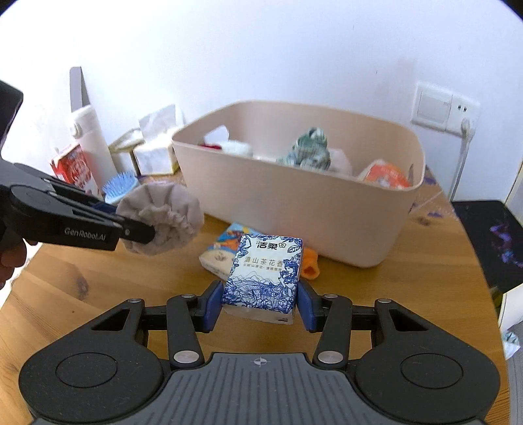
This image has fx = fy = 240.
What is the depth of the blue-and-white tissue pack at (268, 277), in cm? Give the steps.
Physical span ≈ 3.6 cm
Endpoints: (229, 272), (297, 282)
Apparent span = sqrt((297 - 229)^2 + (282 - 272)^2) = 69 px
Distance from the camera = focal length * physical span / apparent span = 240 * 3.6 / 69 = 12.5 cm
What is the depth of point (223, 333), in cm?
19.9
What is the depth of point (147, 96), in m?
0.467
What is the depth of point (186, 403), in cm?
4.0
